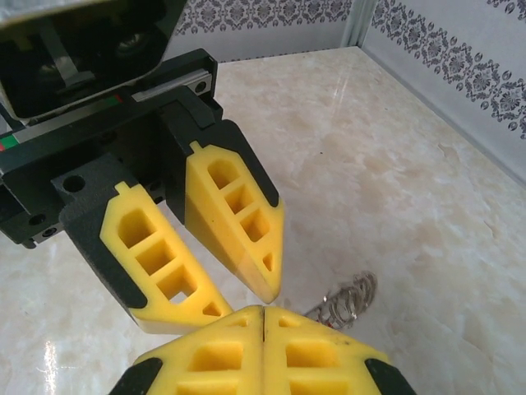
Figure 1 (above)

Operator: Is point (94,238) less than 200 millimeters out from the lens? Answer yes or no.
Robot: Yes
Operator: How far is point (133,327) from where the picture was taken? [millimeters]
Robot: Approx. 316 millimeters
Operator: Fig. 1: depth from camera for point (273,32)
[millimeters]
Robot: Approx. 716 millimeters
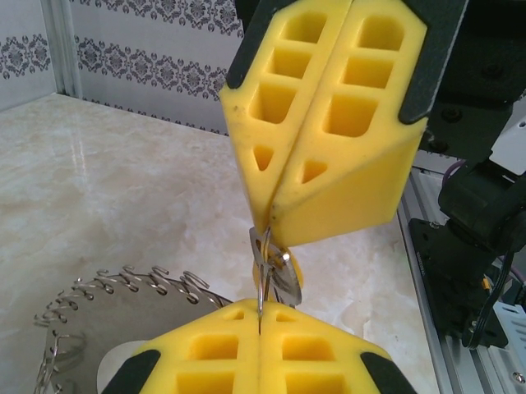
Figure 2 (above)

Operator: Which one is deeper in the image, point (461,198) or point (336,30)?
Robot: Point (461,198)
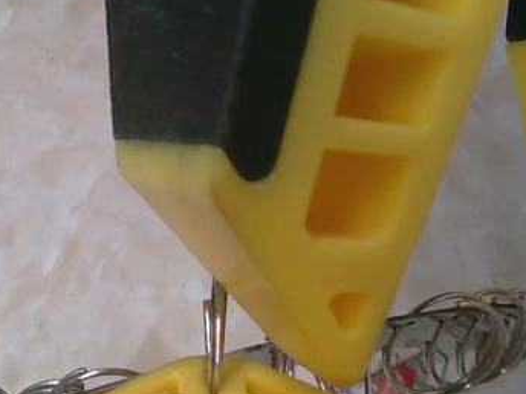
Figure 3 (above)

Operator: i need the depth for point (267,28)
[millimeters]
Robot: Approx. 48 millimeters
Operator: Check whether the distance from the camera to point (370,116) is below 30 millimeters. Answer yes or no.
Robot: No
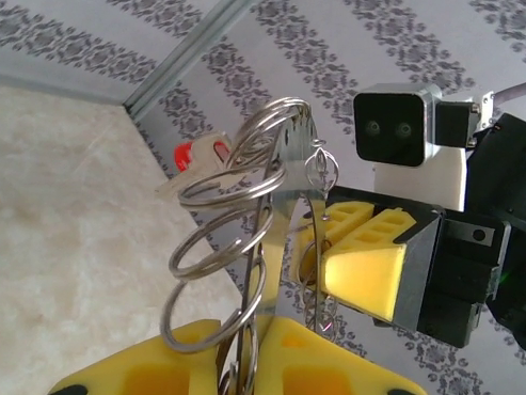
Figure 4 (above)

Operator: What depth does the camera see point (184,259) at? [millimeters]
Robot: Approx. 675 millimeters
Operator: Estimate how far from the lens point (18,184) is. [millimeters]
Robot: Approx. 494 millimeters
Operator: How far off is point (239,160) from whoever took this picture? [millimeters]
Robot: Approx. 103 millimeters
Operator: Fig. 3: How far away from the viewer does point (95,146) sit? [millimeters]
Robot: Approx. 315 millimeters
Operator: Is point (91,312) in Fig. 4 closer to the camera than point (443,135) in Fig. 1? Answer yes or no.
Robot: Yes
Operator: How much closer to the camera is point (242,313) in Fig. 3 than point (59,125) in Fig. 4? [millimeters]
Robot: 334 millimeters
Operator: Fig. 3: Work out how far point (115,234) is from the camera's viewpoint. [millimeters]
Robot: Approx. 294 millimeters
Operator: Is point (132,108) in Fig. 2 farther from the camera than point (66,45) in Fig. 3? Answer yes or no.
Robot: Yes
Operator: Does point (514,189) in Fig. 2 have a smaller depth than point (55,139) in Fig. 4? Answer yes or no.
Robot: Yes
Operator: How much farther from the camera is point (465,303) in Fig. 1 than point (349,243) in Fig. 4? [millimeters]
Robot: 171 millimeters
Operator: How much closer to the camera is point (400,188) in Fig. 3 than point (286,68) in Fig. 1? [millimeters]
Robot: 599 millimeters
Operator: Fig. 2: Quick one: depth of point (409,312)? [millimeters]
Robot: Approx. 347 millimeters
